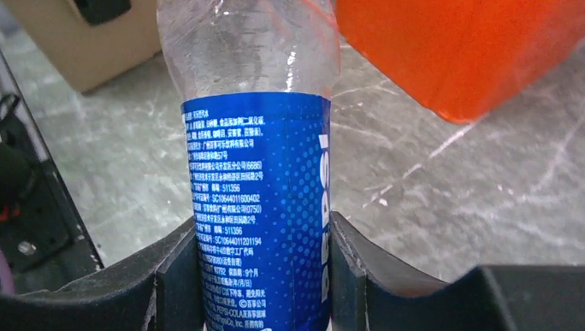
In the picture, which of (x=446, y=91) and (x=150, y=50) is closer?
(x=446, y=91)

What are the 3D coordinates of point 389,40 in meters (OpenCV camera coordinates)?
(0.110, -0.142, 0.424)

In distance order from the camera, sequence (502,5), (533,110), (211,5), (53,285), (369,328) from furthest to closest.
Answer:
(533,110), (53,285), (502,5), (211,5), (369,328)

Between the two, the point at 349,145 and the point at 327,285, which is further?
the point at 349,145

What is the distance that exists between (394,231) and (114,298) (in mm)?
326

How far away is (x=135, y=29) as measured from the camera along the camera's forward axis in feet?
1.408

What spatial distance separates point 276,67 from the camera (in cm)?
10.3

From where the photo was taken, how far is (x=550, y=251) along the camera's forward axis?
1.127 ft

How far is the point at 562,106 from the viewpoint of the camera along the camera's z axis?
17.08 inches

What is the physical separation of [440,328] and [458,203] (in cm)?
35.7

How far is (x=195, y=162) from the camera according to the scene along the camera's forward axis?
0.362 feet

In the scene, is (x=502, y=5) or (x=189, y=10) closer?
(x=189, y=10)

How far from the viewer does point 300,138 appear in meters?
0.106

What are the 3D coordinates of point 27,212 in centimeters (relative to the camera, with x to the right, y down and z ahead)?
(-26.5, 4.7, 36.3)

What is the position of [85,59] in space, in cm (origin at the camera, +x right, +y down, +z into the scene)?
(-23.5, -12.0, 41.6)

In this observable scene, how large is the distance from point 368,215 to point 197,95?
0.941ft

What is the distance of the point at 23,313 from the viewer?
43 mm

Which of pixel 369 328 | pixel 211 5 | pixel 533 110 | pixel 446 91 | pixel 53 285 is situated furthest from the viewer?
pixel 533 110

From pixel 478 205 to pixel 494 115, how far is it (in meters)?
0.123

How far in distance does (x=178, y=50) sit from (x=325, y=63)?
4.3 cm

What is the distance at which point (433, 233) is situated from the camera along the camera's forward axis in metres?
0.355

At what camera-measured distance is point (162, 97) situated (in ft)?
1.488

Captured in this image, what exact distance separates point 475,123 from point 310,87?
375 mm
